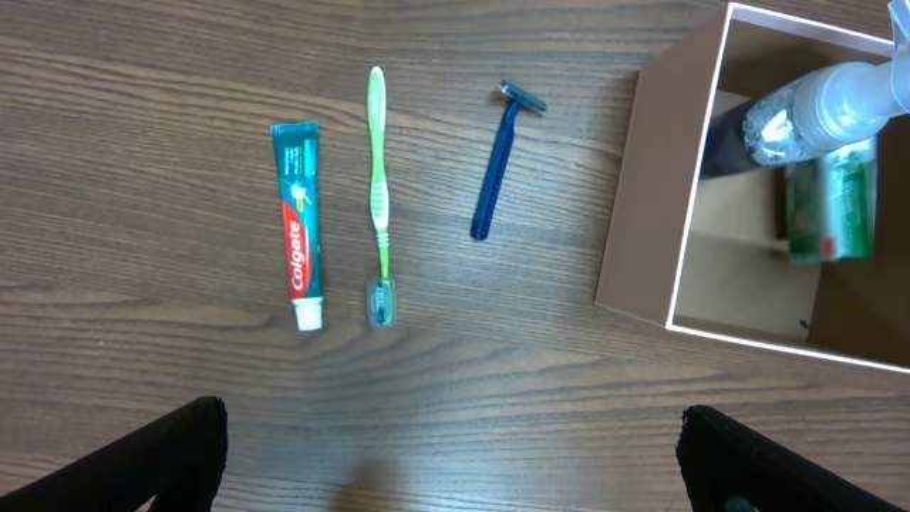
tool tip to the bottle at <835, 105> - 26.1 centimeters
